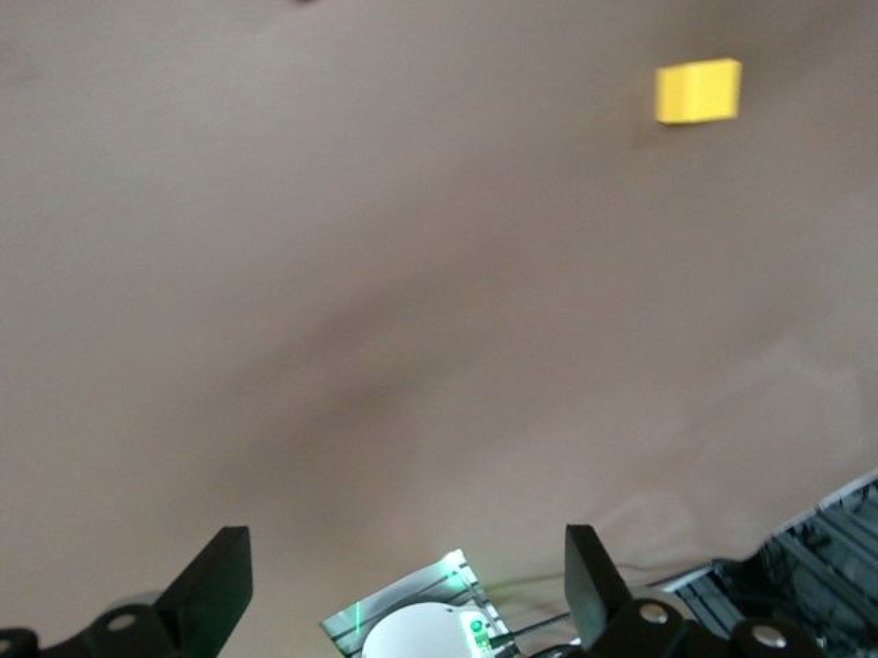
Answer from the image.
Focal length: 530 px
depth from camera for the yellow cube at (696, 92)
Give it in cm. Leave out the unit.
49.5
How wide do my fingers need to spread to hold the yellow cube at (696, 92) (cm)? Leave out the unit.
5.2
